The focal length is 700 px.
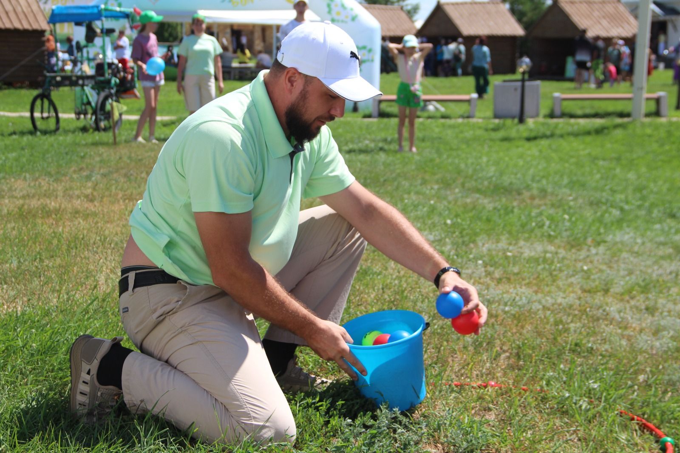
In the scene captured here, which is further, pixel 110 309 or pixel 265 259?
pixel 110 309

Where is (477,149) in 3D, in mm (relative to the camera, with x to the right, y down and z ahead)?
(2195, -1225, 11148)

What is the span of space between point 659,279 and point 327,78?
3.76m

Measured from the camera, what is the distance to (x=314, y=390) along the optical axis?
2967mm

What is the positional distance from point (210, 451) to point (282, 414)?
0.28 meters

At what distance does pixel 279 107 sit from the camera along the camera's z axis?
2637 millimetres

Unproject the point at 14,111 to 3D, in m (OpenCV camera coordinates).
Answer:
(-7.26, -2.58, 15.59)

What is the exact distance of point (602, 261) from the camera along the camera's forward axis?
557 centimetres

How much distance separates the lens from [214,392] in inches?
97.0

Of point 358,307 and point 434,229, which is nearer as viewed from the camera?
point 358,307

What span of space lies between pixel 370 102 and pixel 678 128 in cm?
676

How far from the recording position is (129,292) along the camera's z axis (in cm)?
265

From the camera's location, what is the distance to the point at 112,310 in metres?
3.55

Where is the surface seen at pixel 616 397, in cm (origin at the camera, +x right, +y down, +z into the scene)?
(126, 78, 318)

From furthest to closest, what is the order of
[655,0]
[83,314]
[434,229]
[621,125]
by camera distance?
1. [655,0]
2. [621,125]
3. [434,229]
4. [83,314]

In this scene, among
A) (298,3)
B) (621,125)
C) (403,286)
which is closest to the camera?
(403,286)

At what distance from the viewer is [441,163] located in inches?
369

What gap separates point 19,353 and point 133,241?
0.76m

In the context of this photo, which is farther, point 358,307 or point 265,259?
point 358,307

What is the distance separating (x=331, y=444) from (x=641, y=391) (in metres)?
1.67

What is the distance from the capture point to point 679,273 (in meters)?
5.47

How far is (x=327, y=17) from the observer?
52.6ft

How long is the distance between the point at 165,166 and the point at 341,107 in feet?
2.26
